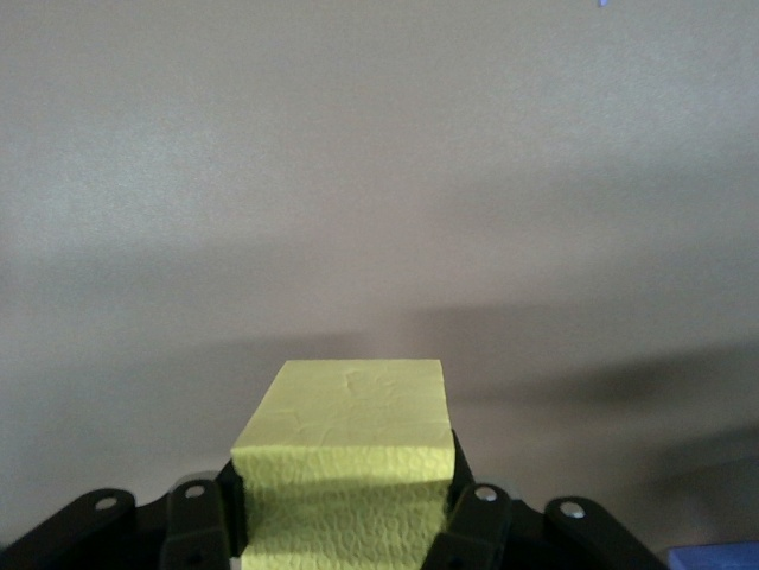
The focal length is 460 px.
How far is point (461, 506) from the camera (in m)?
0.109
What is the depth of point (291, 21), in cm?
23.4
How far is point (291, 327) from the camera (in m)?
0.271
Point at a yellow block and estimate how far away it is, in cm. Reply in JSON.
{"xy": [344, 454], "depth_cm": 12.2}
